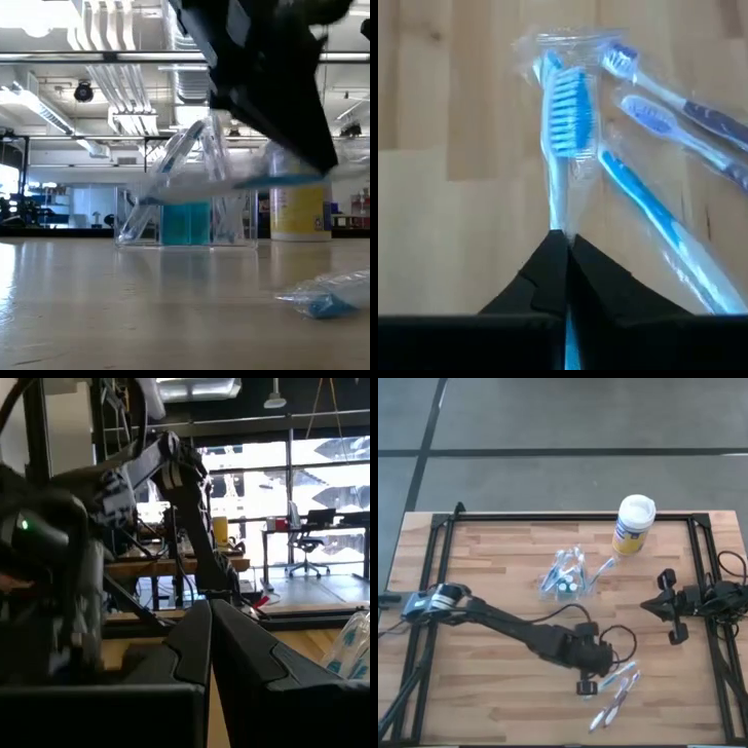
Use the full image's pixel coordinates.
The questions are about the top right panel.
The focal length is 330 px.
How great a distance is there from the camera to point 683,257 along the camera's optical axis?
17.5 centimetres

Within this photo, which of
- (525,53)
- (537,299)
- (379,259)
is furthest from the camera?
(525,53)

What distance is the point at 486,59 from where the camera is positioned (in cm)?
19.8

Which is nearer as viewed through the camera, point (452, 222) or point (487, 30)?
point (452, 222)

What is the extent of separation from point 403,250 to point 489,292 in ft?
0.171

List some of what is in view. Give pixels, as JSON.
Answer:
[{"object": "wrapped toothbrush", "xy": [564, 113]}]

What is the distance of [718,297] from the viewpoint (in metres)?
0.171

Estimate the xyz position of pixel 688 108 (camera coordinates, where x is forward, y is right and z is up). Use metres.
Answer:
(0.190, 0.069, 0.042)

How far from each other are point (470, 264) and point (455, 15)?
0.153 metres

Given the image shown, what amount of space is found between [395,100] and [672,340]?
0.200 meters

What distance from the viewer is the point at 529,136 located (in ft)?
0.616

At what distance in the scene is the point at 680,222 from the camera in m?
0.179

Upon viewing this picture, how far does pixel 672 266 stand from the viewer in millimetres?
174

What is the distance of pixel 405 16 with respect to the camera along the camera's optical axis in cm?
20.3

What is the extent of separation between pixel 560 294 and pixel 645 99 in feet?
0.496

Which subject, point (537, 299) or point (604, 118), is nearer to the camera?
point (537, 299)

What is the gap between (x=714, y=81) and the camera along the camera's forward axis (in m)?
0.198

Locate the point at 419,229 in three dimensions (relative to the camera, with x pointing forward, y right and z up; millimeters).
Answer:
(174, -78, -24)
